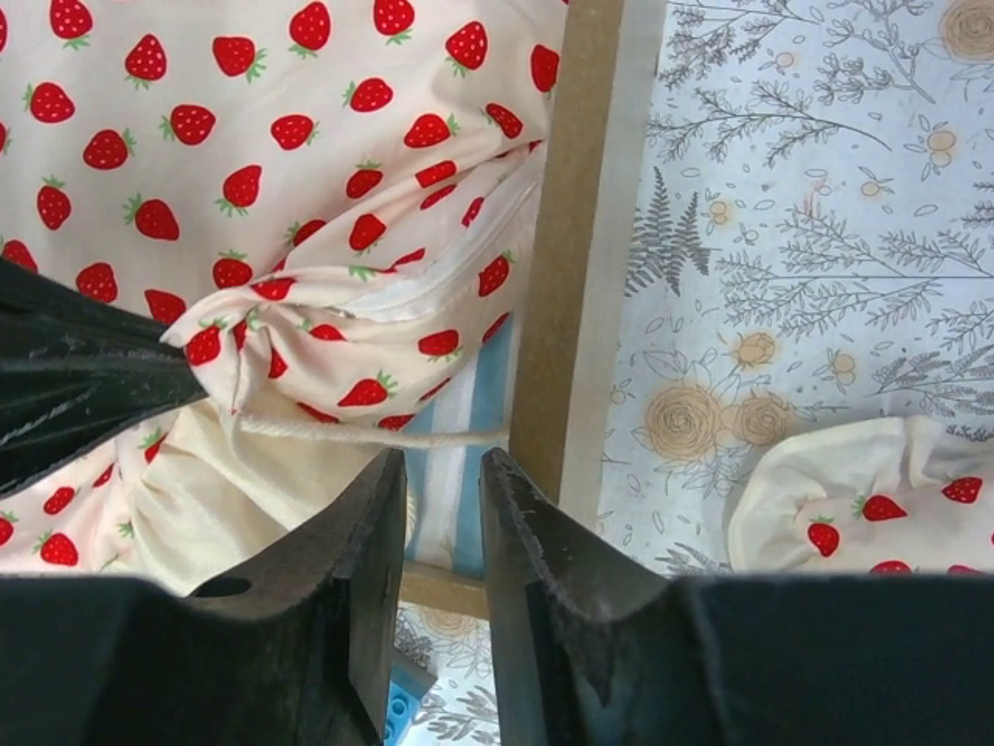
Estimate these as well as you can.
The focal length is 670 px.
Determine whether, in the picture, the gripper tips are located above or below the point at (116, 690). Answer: Above
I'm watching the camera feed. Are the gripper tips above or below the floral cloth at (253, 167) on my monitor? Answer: Below
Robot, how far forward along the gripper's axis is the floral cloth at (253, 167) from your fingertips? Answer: Roughly 15.3 centimetres
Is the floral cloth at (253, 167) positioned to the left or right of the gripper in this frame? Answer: Left
